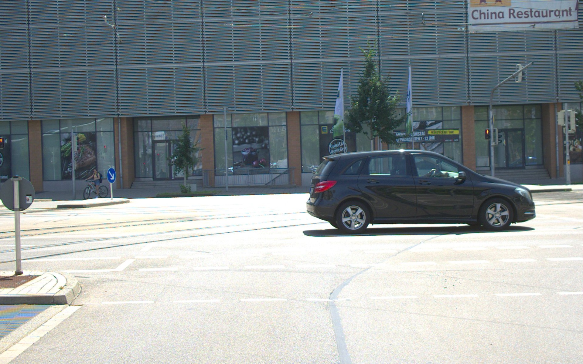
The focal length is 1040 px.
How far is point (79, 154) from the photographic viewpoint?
213 ft

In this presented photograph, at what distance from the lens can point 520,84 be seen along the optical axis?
6300cm

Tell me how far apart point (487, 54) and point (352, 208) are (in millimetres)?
45898

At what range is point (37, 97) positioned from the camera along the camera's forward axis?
6429 centimetres

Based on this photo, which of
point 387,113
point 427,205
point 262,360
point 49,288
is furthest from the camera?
point 387,113

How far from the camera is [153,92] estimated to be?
210ft

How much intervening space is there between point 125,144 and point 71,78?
524 centimetres

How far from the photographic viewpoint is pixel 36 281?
1211cm

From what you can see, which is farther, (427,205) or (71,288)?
(427,205)

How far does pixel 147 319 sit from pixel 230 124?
54963 mm

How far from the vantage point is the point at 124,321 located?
9707 mm

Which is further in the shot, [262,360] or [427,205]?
[427,205]

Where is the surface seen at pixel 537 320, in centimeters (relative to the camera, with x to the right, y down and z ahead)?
(230, 131, 965)

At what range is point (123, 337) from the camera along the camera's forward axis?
8693mm

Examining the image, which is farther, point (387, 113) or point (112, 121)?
point (112, 121)

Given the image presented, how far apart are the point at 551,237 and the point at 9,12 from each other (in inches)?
2064

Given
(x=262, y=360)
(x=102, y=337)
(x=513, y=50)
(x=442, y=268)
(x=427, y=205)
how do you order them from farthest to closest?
(x=513, y=50) → (x=427, y=205) → (x=442, y=268) → (x=102, y=337) → (x=262, y=360)

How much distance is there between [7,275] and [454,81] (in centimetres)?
5258

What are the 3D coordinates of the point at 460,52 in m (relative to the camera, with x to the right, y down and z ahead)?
(10.36, -7.63, 63.19)

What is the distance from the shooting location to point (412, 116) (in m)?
55.8

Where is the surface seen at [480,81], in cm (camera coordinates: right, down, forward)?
(1158, -583, 6310)

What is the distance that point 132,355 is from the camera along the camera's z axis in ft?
26.3

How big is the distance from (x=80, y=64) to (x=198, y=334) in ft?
187
